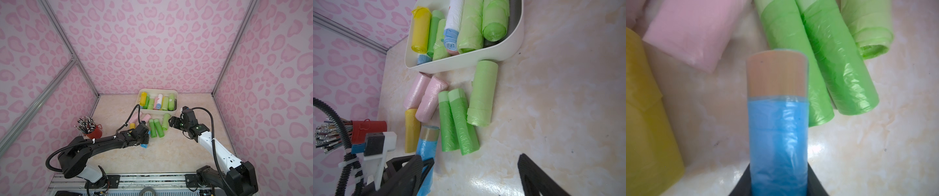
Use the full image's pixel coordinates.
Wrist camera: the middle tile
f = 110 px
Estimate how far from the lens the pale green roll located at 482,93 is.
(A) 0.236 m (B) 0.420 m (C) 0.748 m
A
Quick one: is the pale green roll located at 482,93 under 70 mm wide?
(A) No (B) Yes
B
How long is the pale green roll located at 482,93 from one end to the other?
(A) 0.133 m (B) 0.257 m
A
